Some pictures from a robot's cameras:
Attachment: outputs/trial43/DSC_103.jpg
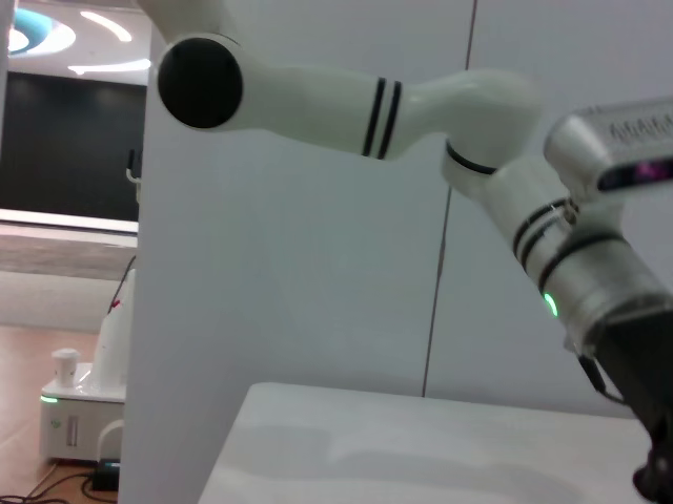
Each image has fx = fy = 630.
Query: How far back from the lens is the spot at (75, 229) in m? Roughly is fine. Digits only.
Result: 4.0
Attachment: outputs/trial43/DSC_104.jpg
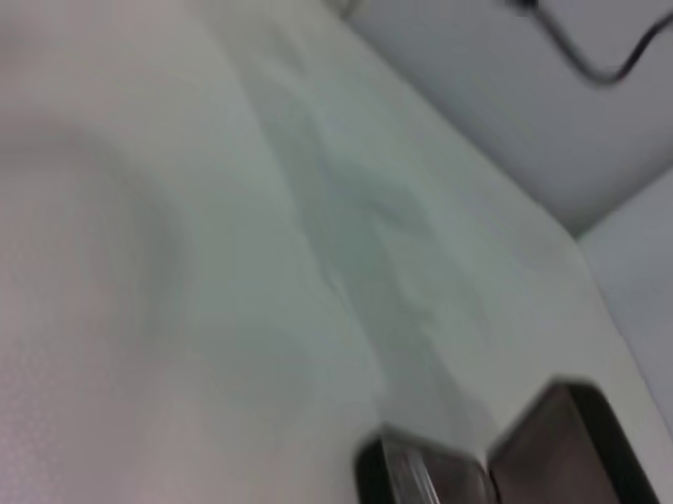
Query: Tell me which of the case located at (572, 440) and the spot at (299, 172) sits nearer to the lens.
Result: case located at (572, 440)
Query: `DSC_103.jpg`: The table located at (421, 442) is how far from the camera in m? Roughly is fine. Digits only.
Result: 0.6
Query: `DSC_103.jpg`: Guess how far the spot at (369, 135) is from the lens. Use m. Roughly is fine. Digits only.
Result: 0.5
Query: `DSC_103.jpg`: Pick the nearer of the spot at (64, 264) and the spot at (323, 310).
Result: spot at (323, 310)
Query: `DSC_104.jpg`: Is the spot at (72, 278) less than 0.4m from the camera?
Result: Yes
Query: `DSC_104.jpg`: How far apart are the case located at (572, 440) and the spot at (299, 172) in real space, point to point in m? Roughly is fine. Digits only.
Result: 0.2
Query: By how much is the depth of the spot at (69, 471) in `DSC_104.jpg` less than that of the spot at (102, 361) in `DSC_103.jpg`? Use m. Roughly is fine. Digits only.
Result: 1.7
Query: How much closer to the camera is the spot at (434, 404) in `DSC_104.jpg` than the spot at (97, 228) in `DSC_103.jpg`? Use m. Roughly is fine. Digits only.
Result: 3.6
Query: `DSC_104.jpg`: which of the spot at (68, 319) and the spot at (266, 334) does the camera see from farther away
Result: spot at (266, 334)
